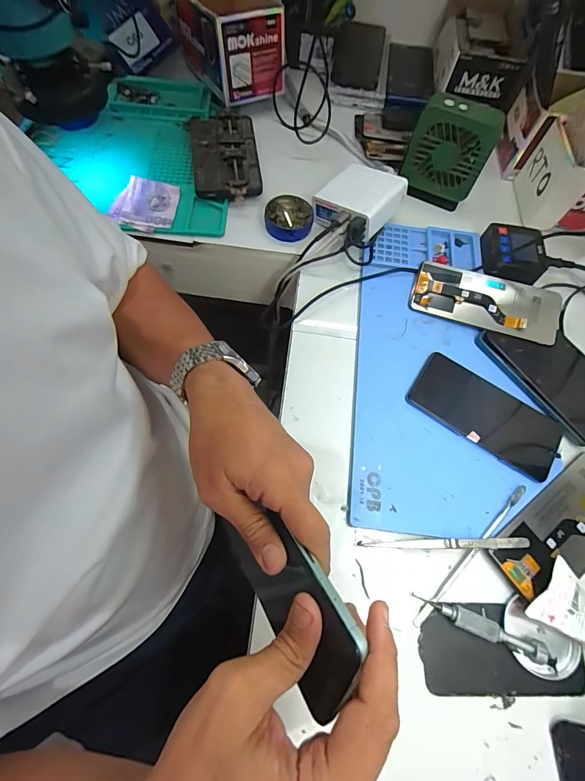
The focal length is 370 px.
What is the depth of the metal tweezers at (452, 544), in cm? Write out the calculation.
Edge pixels: (355, 543), (530, 543)
Real size across the view ≈ 16.2 cm
Apparent size = 530 - 355 = 175 px
Depth = focal length * real size / apparent size = 370 * 16.2 / 175 = 34.3 cm
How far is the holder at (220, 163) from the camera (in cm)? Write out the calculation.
Edge pixels: (219, 115), (230, 201)
Real size across the view ≈ 11.7 cm
Apparent size = sqrt((230 - 219)^2 + (201 - 115)^2) = 87 px
Depth = focal length * real size / apparent size = 370 * 11.7 / 87 = 49.8 cm
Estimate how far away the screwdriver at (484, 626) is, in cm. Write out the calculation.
Edge pixels: (411, 594), (556, 661)
Real size across the view ≈ 14.0 cm
Apparent size = sqrt((556 - 411)^2 + (661 - 594)^2) = 160 px
Depth = focal length * real size / apparent size = 370 * 14.0 / 160 = 32.4 cm
